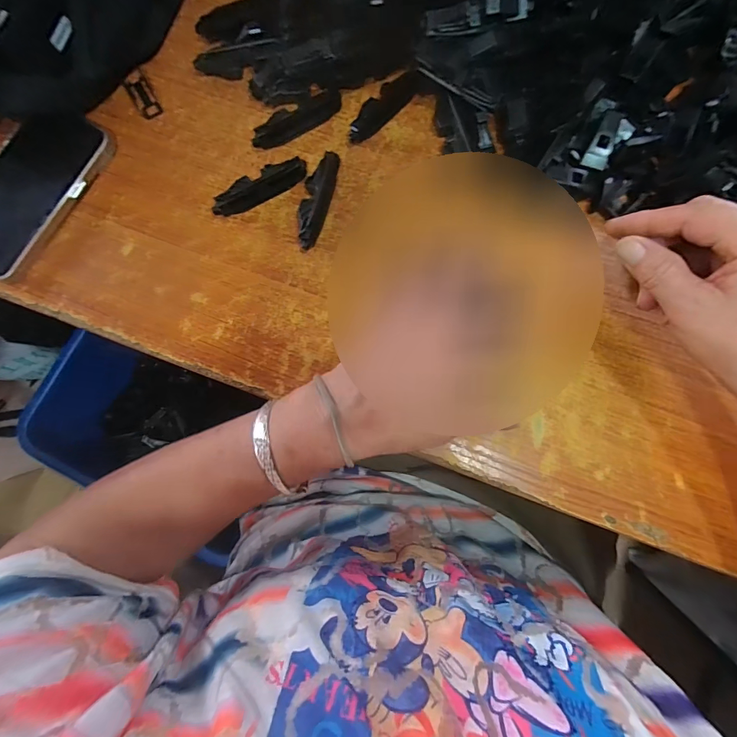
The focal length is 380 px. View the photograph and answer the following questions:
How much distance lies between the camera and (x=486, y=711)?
0.181 m

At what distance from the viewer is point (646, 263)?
0.766 ft

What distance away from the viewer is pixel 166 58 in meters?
0.341

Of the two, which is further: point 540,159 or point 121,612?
point 540,159

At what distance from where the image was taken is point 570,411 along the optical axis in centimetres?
28.7

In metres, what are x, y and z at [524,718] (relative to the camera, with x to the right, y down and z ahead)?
(0.071, 0.158, 0.172)

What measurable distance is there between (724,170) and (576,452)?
0.782 ft

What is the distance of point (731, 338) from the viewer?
0.663 feet

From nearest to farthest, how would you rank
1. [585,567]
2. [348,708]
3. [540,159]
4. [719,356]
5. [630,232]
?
[348,708], [719,356], [630,232], [540,159], [585,567]

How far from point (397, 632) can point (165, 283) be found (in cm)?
29.7

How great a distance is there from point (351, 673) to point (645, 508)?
23.1 centimetres

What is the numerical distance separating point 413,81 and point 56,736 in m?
0.456

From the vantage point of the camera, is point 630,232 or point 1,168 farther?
point 1,168

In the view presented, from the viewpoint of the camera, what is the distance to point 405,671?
190 millimetres

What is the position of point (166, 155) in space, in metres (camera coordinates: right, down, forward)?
(-0.171, -0.180, 0.322)

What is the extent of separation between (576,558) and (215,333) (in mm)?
429

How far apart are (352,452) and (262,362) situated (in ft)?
0.375

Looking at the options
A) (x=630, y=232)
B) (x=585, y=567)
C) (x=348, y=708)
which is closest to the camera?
(x=348, y=708)

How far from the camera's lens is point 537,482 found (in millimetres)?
279

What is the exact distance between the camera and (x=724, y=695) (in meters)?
0.577

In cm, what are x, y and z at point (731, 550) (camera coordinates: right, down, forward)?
(25.5, 12.8, 26.7)

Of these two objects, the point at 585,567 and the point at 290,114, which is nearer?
the point at 290,114

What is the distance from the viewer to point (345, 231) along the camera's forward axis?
31.1 centimetres
